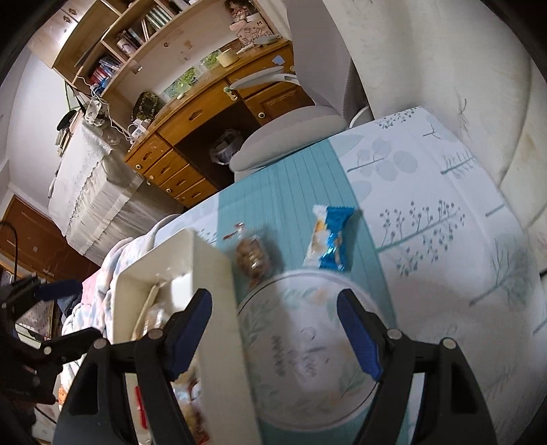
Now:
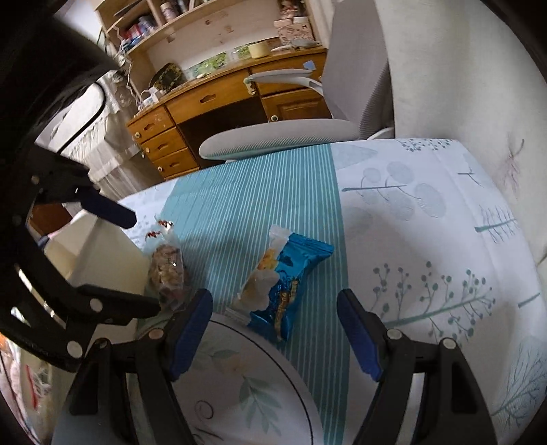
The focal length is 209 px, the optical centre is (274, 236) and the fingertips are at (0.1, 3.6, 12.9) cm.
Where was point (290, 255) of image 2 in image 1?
[331, 219]
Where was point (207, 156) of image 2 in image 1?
[239, 170]
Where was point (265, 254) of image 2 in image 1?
[317, 223]
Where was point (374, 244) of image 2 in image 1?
[376, 199]
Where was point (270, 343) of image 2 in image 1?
[334, 273]
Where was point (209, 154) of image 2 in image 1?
[241, 169]
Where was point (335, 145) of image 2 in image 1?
[332, 139]
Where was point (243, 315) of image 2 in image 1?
[315, 262]
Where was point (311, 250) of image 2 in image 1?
[341, 213]
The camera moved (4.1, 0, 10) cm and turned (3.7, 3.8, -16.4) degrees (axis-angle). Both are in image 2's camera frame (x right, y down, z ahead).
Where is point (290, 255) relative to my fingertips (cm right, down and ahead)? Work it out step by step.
In image 1: (331, 219)
Lens distortion: too large to triangulate
Estimated depth ≈ 14.0 cm
Right of the camera = (x - centre x) · depth / focal length = (290 - 274) · 14.0 / 209 = 1.1 cm
Down from the camera = (y - centre y) · depth / focal length = (255 - 236) · 14.0 / 209 = 1.3 cm
From the fingertips = (right, down, depth) - fingertips = (1.1, 1.3, 14.0) - (0.1, 3.6, 12.9) = (1.0, -2.3, 1.1) cm
If I closed now, would that point be between the fingertips? no
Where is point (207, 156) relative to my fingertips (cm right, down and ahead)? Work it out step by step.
In image 1: (239, 170)
Lens distortion: too large to triangulate
Estimated depth ≈ 27.4 cm
Right of the camera ≈ -9.7 cm
Down from the camera ≈ -11.5 cm
From the fingertips = (right, down, depth) - fingertips = (-9.7, -11.5, 27.4) - (0.1, 3.6, 12.9) = (-9.8, -15.1, 14.5) cm
If I closed now, would that point be between the fingertips? no
